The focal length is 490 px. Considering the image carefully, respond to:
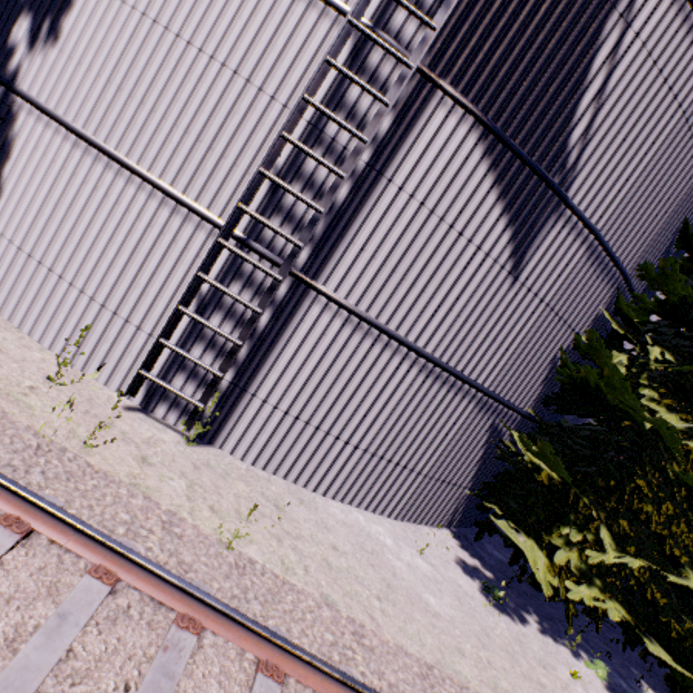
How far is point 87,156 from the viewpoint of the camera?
6703 millimetres

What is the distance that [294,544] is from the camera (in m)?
6.19

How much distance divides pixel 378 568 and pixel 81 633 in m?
4.34

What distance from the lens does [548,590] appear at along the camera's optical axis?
7721mm

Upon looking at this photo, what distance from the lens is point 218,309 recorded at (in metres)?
6.83

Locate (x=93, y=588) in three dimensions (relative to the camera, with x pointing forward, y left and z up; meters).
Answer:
(3.66, 1.89, -1.81)

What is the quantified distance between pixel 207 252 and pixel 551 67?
17.2 feet

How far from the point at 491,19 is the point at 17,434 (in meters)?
7.40

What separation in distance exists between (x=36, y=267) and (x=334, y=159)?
440 centimetres

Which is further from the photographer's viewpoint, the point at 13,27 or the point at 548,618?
the point at 548,618

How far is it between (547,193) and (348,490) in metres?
5.51

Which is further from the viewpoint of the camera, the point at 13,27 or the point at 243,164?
the point at 13,27

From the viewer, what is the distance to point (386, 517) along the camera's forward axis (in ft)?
28.3

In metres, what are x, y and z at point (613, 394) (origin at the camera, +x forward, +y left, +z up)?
(8.16, -4.42, -0.80)

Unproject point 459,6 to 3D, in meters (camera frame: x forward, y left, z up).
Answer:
(6.33, -1.44, 4.31)

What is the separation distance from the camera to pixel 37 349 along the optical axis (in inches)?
268

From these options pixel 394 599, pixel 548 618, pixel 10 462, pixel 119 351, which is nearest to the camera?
pixel 10 462

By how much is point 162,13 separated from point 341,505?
7.45m

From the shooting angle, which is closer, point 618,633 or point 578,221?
point 578,221

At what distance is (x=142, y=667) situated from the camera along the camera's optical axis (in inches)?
134

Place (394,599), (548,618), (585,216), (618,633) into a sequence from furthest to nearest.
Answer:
(618,633)
(548,618)
(585,216)
(394,599)

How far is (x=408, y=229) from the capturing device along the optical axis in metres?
6.91

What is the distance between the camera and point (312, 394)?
7316mm
